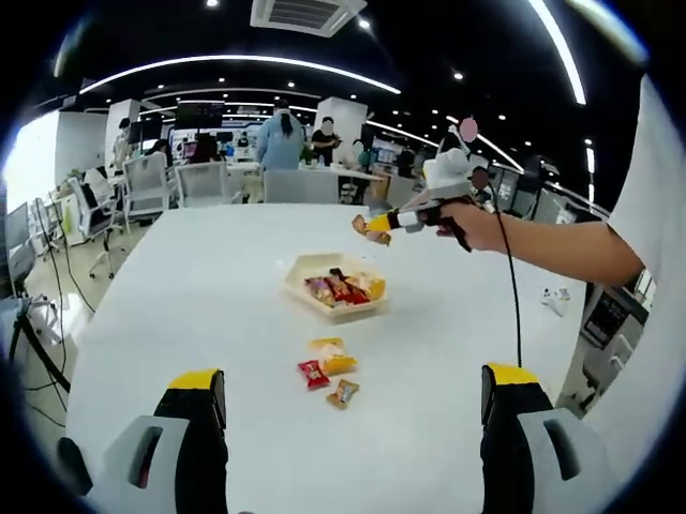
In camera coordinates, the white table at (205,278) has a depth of 16.5 in.
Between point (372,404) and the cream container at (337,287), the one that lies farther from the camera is the cream container at (337,287).
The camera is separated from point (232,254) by 20.9 in.
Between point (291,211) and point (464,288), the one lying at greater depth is point (291,211).
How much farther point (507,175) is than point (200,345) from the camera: 172.8 in.
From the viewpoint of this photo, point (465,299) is 20.8 in away.
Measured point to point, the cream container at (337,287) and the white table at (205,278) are 11.3 in apart.
